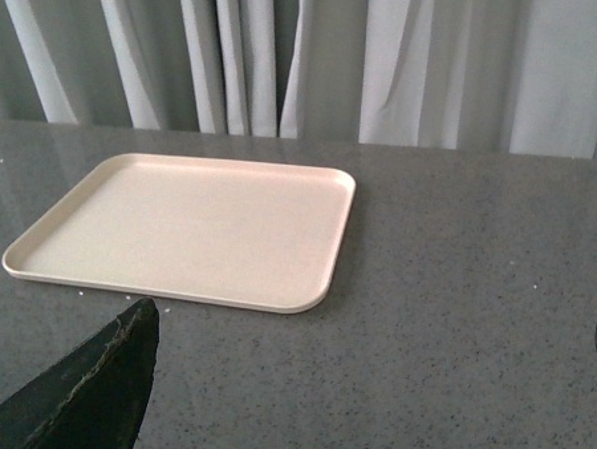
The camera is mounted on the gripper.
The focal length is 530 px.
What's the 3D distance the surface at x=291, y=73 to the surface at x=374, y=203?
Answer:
8.2 in
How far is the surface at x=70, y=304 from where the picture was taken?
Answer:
18.2 in
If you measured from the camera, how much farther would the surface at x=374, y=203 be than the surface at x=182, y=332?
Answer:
5.5 in
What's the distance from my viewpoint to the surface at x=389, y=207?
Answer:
22.2 in
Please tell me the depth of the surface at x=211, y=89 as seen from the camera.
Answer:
27.2 in
